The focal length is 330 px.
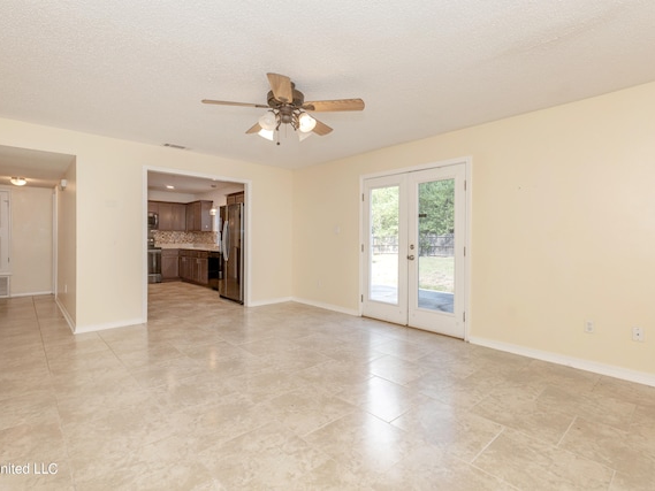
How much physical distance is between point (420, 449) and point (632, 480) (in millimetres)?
1061

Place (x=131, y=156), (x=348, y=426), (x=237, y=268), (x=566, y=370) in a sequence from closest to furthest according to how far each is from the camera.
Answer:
(x=348, y=426) → (x=566, y=370) → (x=131, y=156) → (x=237, y=268)

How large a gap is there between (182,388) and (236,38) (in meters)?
2.70

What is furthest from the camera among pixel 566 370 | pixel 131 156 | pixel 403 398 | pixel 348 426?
pixel 131 156

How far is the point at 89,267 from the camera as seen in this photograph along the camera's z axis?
4.42 meters

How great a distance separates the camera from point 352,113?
3.61 metres

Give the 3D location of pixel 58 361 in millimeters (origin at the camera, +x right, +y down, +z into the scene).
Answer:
(-2691, 1161, 3319)

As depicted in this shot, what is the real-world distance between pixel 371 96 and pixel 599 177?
2284mm

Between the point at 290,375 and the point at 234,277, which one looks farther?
the point at 234,277

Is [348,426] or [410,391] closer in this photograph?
[348,426]

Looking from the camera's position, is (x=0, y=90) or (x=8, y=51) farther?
(x=0, y=90)

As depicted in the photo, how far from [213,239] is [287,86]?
7.86 m

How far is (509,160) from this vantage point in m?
3.75

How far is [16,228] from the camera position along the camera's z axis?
270 inches

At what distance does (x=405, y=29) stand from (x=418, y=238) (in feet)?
9.31

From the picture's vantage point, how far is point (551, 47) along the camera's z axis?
2372 millimetres

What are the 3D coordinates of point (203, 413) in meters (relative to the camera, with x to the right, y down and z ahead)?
(-0.88, 1.19, 2.36)

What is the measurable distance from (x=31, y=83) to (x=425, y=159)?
4220 millimetres

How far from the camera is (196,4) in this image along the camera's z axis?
1946 millimetres

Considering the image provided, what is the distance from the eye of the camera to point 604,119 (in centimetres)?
312

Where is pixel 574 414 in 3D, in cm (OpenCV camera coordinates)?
(177, 121, 239)

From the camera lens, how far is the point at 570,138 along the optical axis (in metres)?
3.32

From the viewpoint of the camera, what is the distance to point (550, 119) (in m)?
3.42
